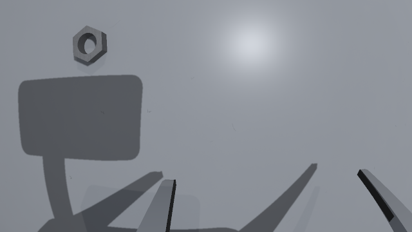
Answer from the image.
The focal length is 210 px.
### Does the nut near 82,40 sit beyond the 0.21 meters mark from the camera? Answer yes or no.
no

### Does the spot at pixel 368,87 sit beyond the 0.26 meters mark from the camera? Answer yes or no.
no

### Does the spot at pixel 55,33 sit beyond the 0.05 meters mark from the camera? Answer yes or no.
yes

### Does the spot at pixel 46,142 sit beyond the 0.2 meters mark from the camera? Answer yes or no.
no

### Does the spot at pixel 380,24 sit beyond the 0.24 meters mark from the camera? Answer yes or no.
no

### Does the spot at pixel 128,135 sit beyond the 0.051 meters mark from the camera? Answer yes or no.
yes

